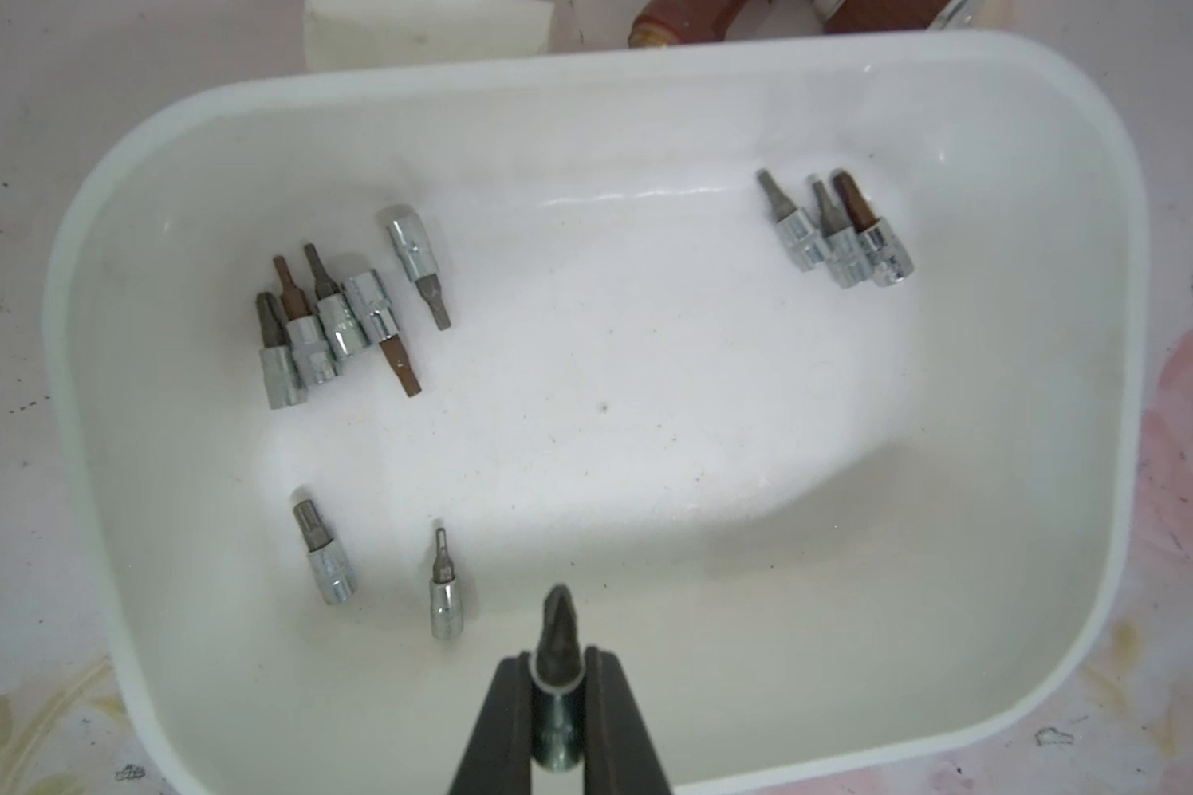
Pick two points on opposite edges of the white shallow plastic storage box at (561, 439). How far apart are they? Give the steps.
Real size ≈ 24.5 cm
Edge pixels: (72, 494), (1138, 376)
Size in pixels = √((1138 − 72)² + (494 − 376)²) = 1073 px
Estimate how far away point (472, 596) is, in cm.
18.9
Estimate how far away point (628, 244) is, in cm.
17.6
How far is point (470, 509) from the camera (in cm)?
18.4
